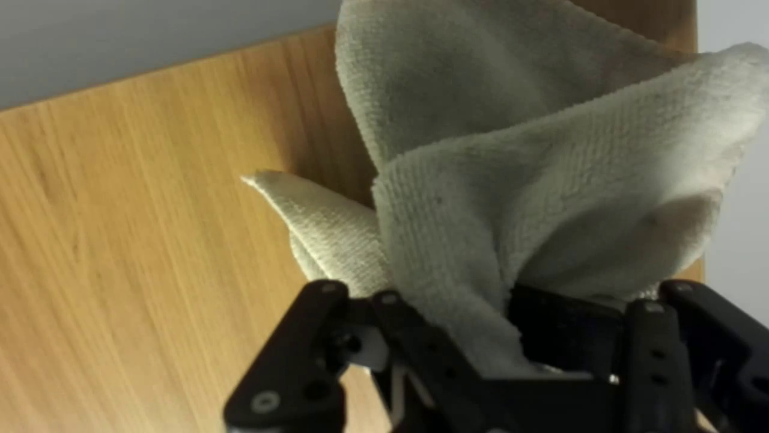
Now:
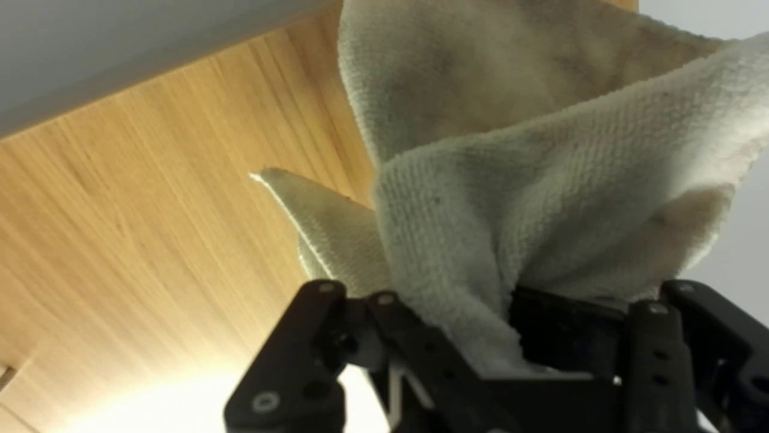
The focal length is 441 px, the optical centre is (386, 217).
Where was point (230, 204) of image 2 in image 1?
[220, 232]
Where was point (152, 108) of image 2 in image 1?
[154, 104]
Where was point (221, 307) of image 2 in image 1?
[178, 371]
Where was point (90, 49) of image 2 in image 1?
hidden
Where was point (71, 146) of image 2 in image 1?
[46, 140]
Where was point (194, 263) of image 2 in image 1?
[158, 307]
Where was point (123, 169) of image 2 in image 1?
[100, 175]
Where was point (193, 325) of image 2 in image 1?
[136, 394]
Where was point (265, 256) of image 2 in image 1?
[249, 305]
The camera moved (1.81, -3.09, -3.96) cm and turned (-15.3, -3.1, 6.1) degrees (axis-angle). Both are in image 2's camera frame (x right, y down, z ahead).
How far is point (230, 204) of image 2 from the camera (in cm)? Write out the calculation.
Same point in image 1: (220, 232)
Lens distortion: small
Without the rotation = (220, 232) rotated by (15.3, 3.1, -6.1) degrees = (240, 130)
Parallax in y = 130 - 204 = -74 px
Pixels from centre = 130 - 217 = -87 px
Depth = (focal length * move down - pixels from centre * move ahead) / parallax = (441 * (-3.09) - (-87) * (-3.96)) / (-74) = (-1362.69 - 344.52) / (-74) = -1707.21 / (-74) = 23.1 cm
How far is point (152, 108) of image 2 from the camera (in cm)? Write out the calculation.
Same point in image 1: (154, 104)
Lens distortion: small
Without the rotation = (154, 104) rotated by (15.3, 3.1, -6.1) degrees = (144, -1)
Parallax in y = -1 - 108 = -109 px
Pixels from centre = -1 - 217 = -218 px
Depth = (focal length * move down - pixels from centre * move ahead) / parallax = (441 * (-3.09) - (-218) * (-3.96)) / (-109) = (-1362.69 - 863.28) / (-109) = -2225.97 / (-109) = 20.4 cm
